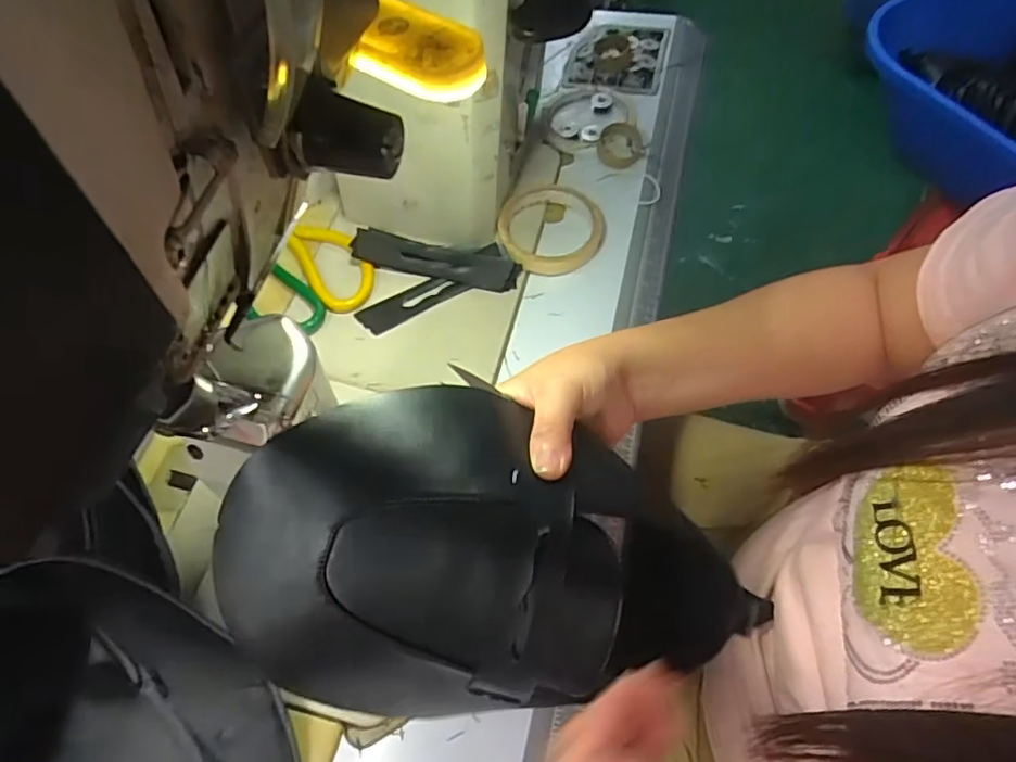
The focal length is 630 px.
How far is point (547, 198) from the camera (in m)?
0.540
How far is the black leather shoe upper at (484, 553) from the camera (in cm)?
29.8
